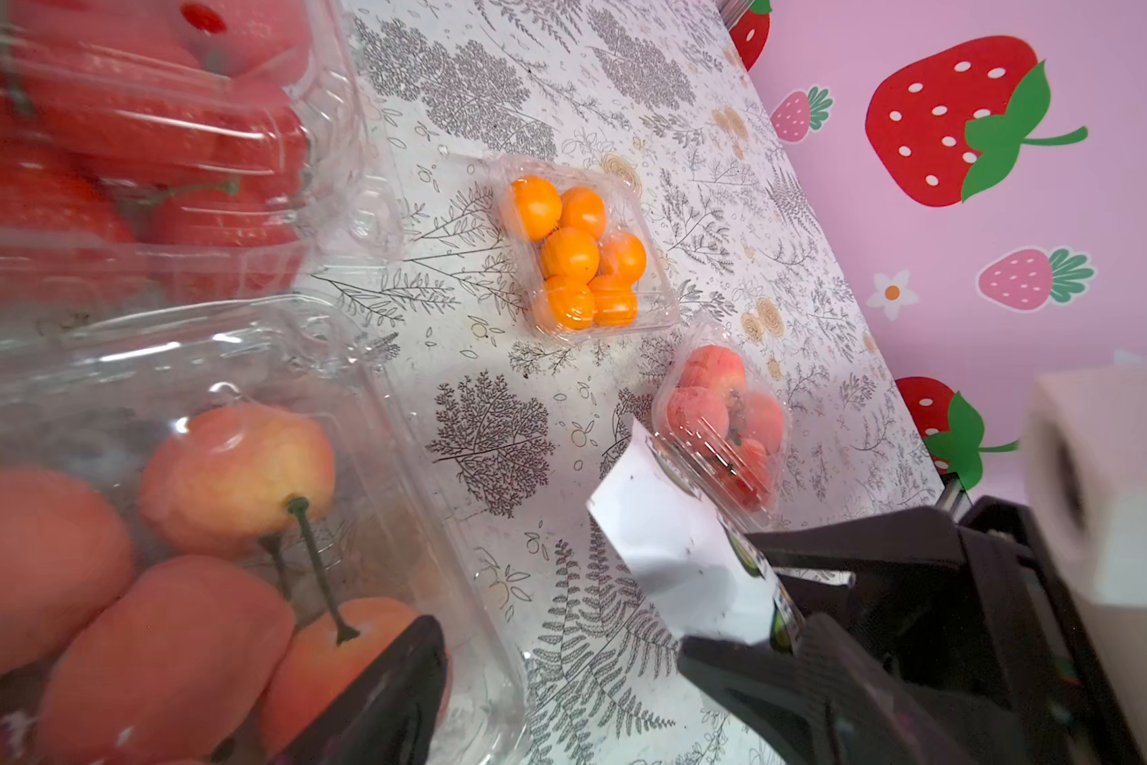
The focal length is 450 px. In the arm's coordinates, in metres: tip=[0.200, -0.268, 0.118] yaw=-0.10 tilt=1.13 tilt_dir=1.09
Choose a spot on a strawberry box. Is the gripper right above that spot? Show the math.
Strawberry box: at (190, 145)
Going straight down, the gripper lands at: (449, 643)
Error right in the picture: about -0.114 m
Error up in the picture: about 0.110 m
Picture right, in the arm's axes = (cos(yaw), sin(yaw)) = (cos(-0.10), sin(-0.10)) = (0.995, -0.100)
Picture up, in the arm's axes = (-sin(yaw), cos(yaw)) = (0.100, 0.995)
Move = error right * picture right + error up * picture up = -0.114 * (0.995, -0.100) + 0.110 * (0.100, 0.995) = (-0.102, 0.121) m
New position = tip + move = (0.200, -0.268) + (-0.102, 0.121) = (0.098, -0.147) m
Length of the move = sqrt((-0.102)^2 + 0.121^2) = 0.158 m
Lined up (within 0.02 m)? 0.158 >= 0.02, so no
